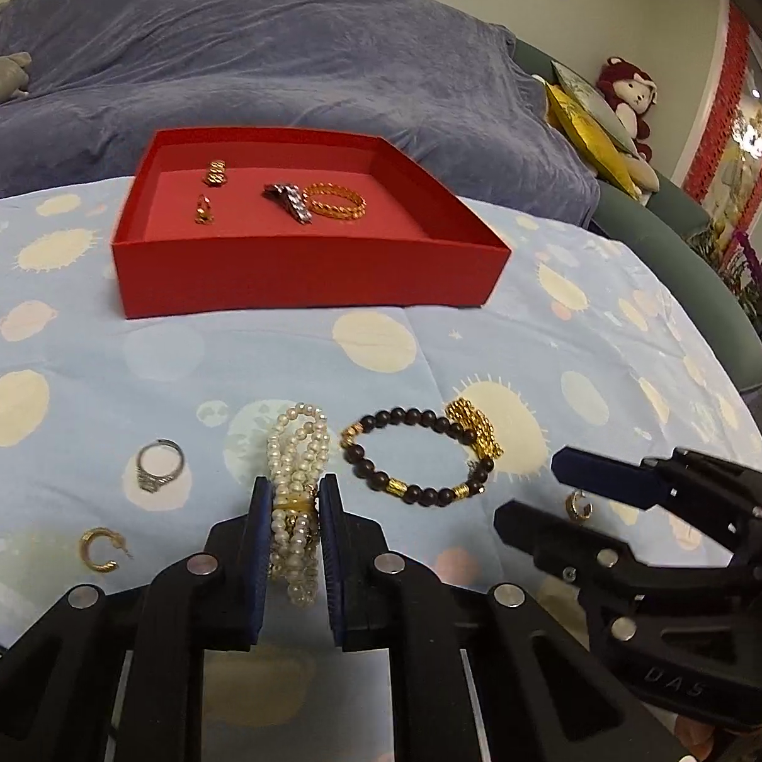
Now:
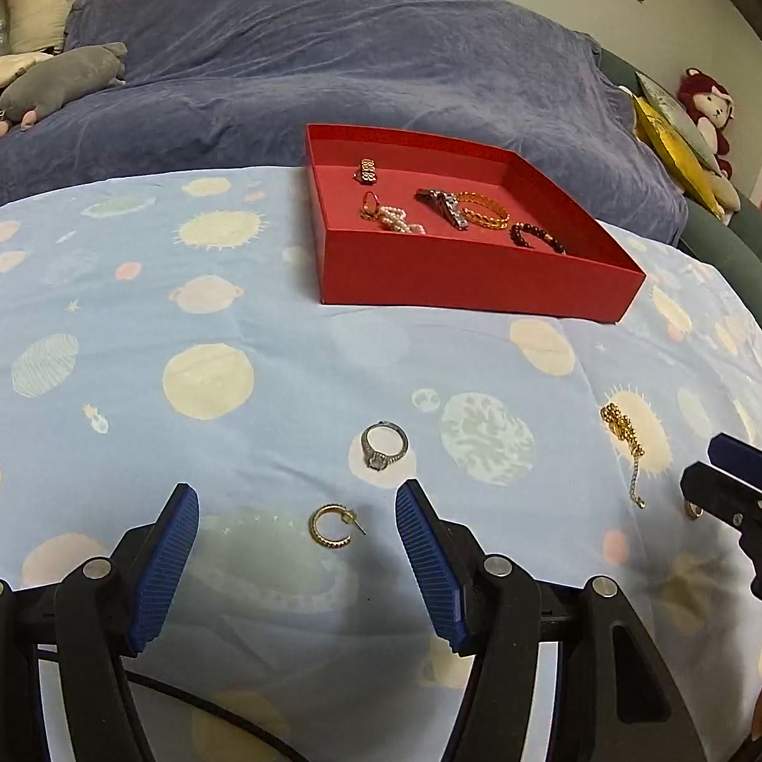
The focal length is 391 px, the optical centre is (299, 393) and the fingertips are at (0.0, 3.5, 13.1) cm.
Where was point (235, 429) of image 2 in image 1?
[26, 454]
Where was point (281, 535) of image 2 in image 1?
[56, 557]
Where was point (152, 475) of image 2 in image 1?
out of view
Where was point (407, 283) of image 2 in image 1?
[215, 287]
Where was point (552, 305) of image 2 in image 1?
[395, 294]
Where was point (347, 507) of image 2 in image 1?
[115, 532]
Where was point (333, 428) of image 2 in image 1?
[111, 449]
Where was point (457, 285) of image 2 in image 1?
[275, 284]
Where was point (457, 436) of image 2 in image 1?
[242, 451]
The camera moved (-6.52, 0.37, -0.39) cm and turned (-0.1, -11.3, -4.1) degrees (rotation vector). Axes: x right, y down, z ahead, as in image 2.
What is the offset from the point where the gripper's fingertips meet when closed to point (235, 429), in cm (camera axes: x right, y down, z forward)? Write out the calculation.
Same point in image 1: (26, 454)
Lens distortion: too large to triangulate
Depth by eye ~ 16.6 cm
Right of the camera = (x - centre x) * depth / focal length = (235 - 299) * 16.6 / 391 = -2.7 cm
Down from the camera = (y - centre y) * depth / focal length = (429 - 393) * 16.6 / 391 = 1.5 cm
From the fingertips = (right, down, depth) - fingertips = (-2.7, 1.5, 16.6) - (0.0, 3.5, 13.1) = (-2.7, -2.0, 3.5) cm
Between the fingers? no
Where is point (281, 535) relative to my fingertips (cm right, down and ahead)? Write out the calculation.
Same point in image 1: (56, 557)
Lens distortion: too large to triangulate
Depth by eye ~ 13.9 cm
Right of the camera ~ -0.7 cm
Down from the camera ~ 5.3 cm
From the fingertips = (right, down, depth) - fingertips = (-0.7, 5.3, 13.9) - (0.0, 3.5, 13.1) = (-0.7, 1.8, 0.8) cm
Between the fingers? no
